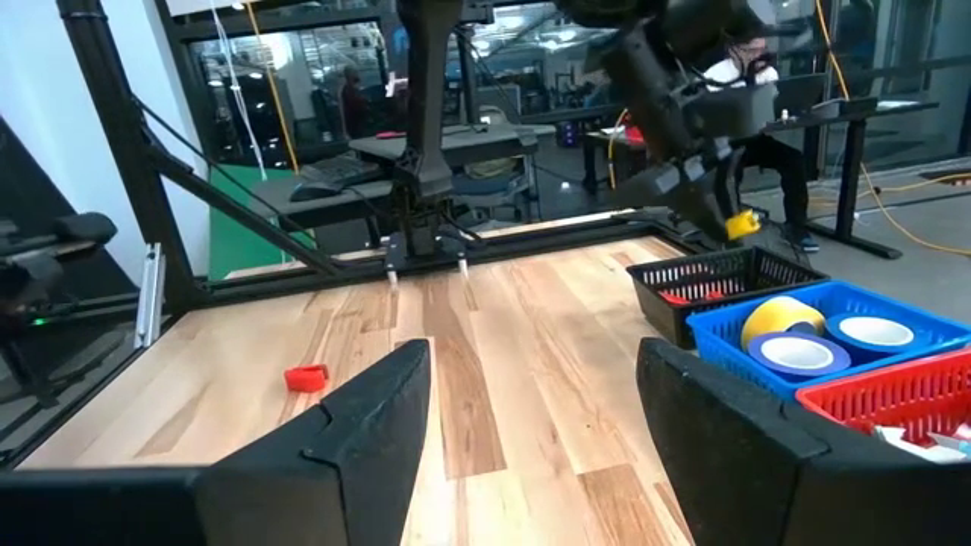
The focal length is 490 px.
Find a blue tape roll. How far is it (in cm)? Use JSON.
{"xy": [804, 357], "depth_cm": 33.5}
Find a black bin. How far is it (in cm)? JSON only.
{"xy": [750, 273], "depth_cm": 53.7}
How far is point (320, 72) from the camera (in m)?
2.985
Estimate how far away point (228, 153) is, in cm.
314.2
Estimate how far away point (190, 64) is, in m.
2.931
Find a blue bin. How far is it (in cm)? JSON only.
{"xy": [835, 296], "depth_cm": 41.7}
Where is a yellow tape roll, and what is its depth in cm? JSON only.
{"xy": [783, 316], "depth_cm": 37.9}
